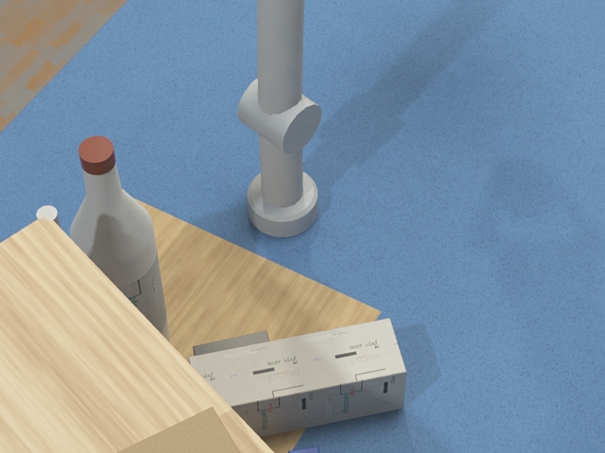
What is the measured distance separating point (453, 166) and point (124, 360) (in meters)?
0.613

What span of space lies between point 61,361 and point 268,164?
1.441 ft

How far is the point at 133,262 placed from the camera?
1.349m

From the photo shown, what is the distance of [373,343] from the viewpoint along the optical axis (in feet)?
4.668

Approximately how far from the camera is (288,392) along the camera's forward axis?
4.564 feet

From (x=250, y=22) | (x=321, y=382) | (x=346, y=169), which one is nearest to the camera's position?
(x=321, y=382)

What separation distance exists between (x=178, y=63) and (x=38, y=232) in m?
0.569

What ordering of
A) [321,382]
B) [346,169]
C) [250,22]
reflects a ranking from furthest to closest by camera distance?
[250,22]
[346,169]
[321,382]

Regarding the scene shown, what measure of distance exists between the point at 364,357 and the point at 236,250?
9.07 inches

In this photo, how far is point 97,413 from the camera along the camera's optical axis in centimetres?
110.8

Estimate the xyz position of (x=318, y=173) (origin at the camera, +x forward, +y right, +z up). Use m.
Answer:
(1.638, 0.018, 0.059)

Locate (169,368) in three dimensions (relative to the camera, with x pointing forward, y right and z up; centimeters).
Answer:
(113.1, -10.1, -10.8)

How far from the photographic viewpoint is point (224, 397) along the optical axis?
1389 mm

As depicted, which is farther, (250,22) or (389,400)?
(250,22)

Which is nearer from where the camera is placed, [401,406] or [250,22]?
[401,406]

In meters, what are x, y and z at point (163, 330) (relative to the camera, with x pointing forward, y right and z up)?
(1.472, -0.137, -0.103)

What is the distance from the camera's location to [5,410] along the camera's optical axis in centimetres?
111.1

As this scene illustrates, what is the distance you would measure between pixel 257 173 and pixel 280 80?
24.3 centimetres

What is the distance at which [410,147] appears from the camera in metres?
1.659

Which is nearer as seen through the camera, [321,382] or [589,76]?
[321,382]

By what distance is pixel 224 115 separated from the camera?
66.58 inches

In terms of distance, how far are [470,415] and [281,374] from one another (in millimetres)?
196

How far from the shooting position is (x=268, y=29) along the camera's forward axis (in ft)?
4.474
